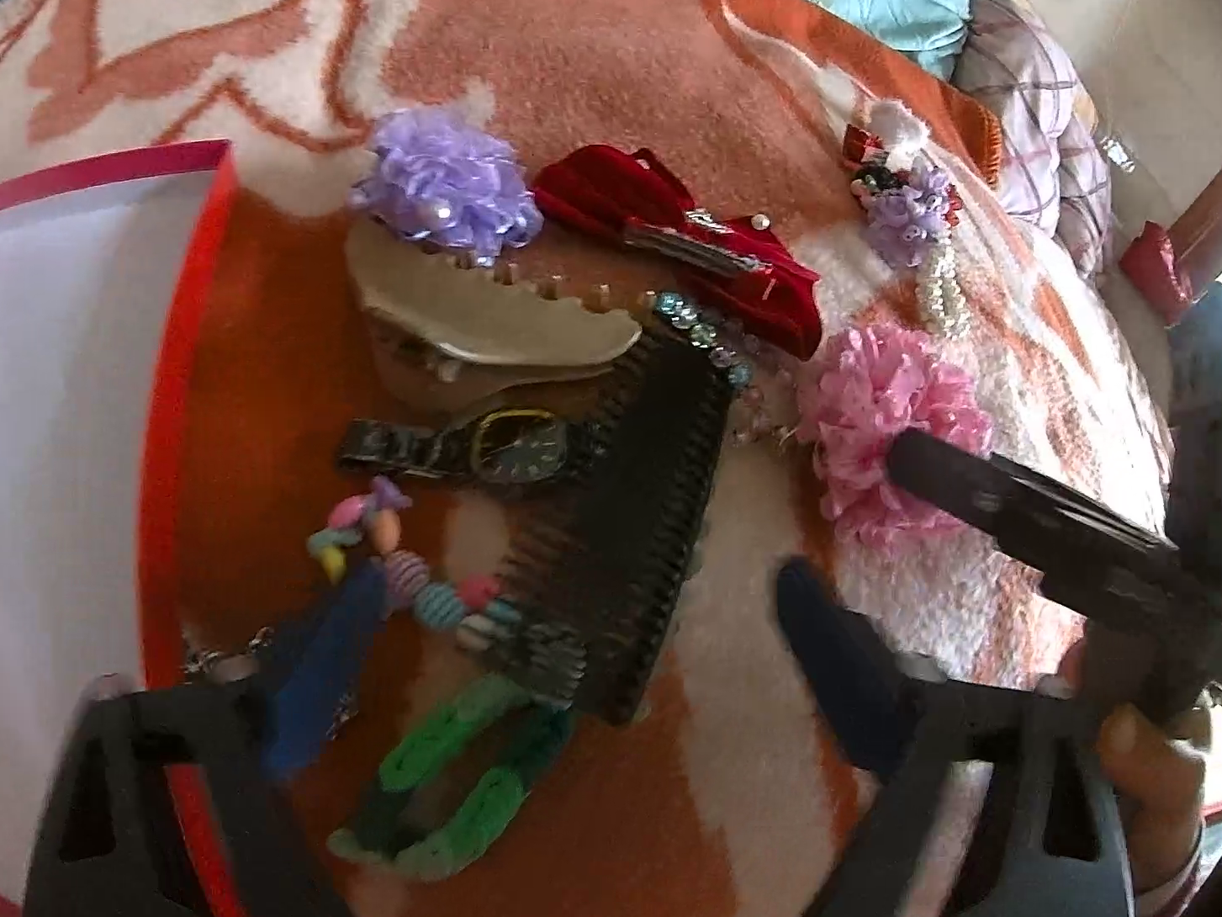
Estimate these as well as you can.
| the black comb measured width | 43 mm |
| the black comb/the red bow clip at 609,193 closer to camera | the black comb |
